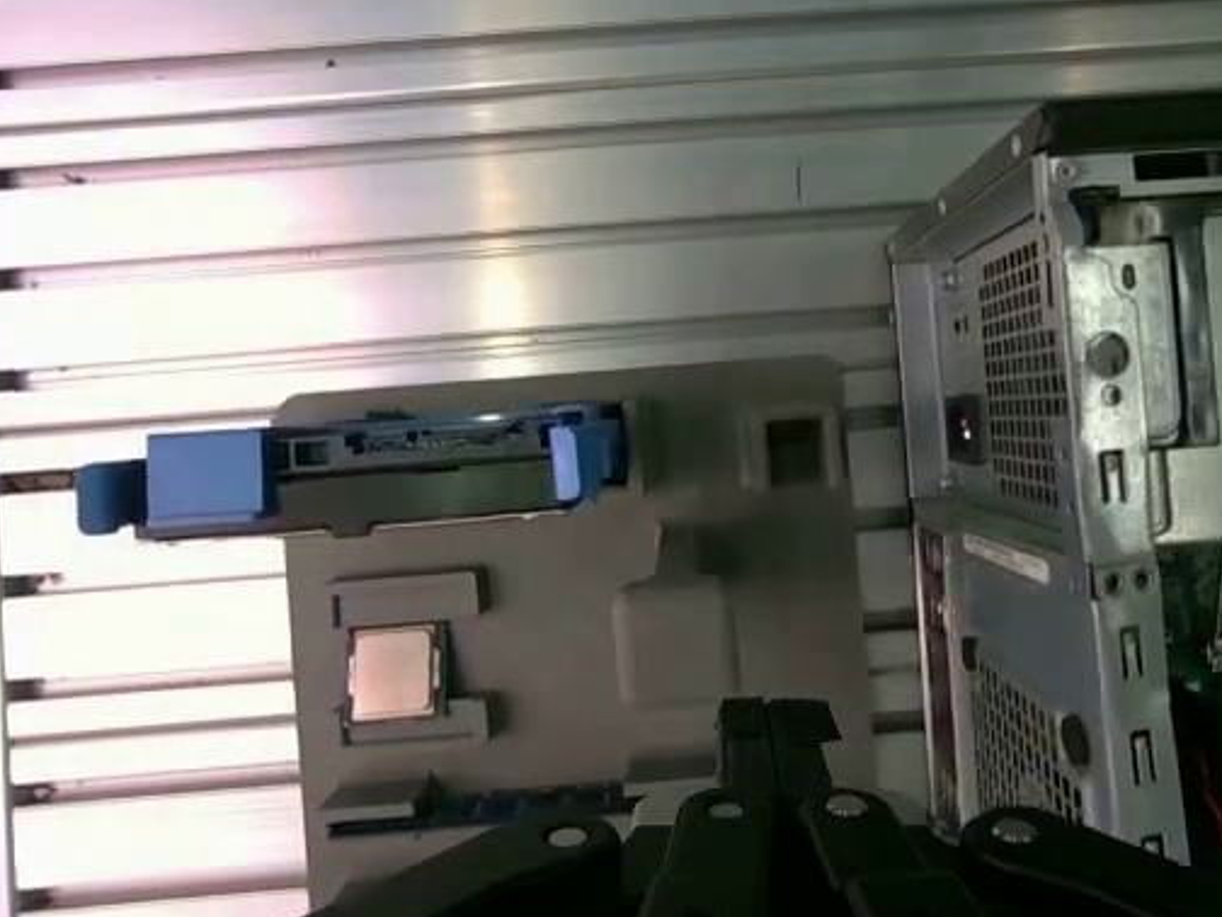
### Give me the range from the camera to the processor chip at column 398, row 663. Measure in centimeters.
Somewhere near 35.6cm.

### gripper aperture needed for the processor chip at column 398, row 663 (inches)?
I'd put it at 1.3in.

